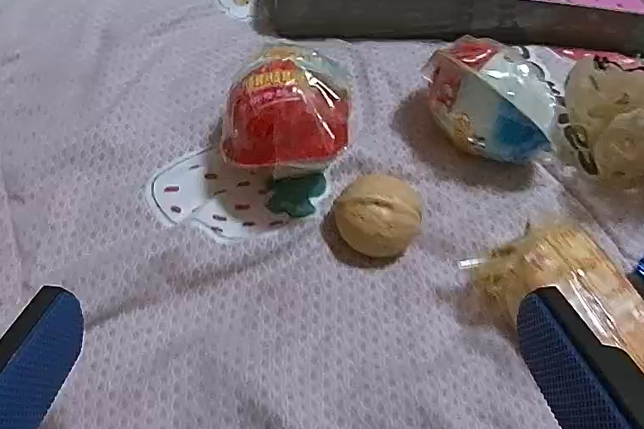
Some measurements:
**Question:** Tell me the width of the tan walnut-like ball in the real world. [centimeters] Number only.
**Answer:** 3.3

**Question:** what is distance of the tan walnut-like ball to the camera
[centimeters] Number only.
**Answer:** 20.0

